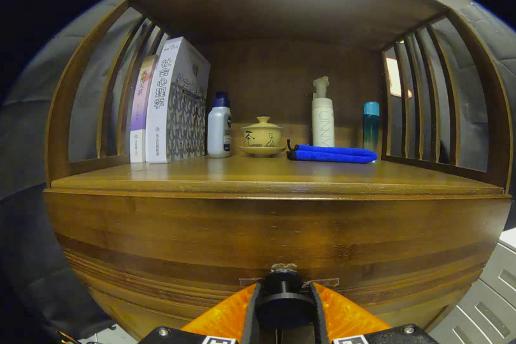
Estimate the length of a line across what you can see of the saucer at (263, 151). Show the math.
Physical span: about 6.5 cm
Edge pixels: (243, 151), (281, 151)
Apparent span = 281 - 243 = 38 px
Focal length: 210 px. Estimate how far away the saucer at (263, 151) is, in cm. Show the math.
Depth = focal length * physical span / apparent span = 210 * 6.5 / 38 = 35.9 cm
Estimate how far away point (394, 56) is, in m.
0.338
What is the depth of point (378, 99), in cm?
43.3
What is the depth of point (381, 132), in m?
0.458
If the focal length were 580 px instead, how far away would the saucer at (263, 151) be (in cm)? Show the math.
Depth = focal length * physical span / apparent span = 580 * 6.5 / 38 = 99.2 cm
